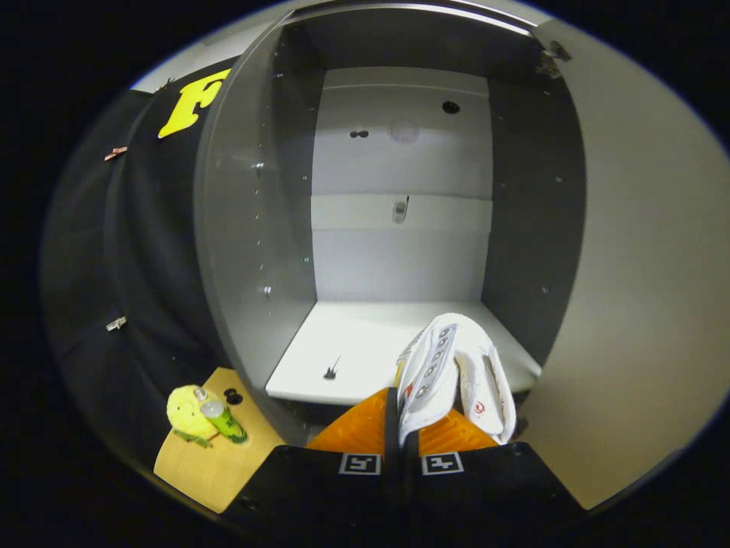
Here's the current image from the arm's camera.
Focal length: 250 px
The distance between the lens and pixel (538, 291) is 254 millimeters.
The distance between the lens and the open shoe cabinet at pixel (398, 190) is 424 millimeters.
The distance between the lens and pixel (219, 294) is 185 millimeters.
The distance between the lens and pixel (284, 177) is 317 millimeters.
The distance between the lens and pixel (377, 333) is 362 millimeters.
